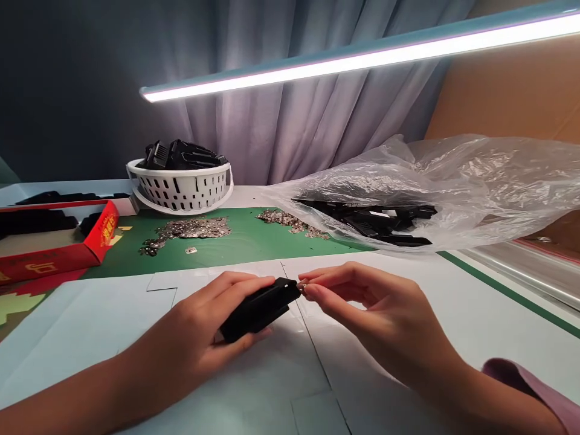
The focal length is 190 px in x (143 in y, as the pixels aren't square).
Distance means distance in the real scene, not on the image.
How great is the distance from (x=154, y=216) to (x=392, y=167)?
459 millimetres

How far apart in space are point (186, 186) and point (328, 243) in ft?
0.891

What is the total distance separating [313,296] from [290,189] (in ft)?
0.970

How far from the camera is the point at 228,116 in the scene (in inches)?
15.30

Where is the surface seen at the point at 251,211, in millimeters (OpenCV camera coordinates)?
(-83, -18, 395)

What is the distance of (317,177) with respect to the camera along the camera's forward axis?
385 millimetres

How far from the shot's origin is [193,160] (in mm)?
288

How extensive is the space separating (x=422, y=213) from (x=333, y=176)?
0.552ft

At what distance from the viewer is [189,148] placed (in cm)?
29.5

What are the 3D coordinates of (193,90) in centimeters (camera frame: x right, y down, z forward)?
(-12.6, -22.3, 23.0)

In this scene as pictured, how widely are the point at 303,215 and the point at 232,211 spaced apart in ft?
0.491

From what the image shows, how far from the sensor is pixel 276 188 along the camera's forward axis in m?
0.393

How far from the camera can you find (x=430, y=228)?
33.8cm

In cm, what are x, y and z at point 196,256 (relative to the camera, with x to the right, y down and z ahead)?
(-12.9, 7.1, 24.9)

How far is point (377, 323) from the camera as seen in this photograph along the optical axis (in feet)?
0.377

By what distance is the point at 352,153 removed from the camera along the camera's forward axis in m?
0.540

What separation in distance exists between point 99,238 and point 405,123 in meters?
0.731

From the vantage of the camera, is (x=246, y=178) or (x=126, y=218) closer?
(x=126, y=218)

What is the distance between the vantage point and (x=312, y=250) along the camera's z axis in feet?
0.961
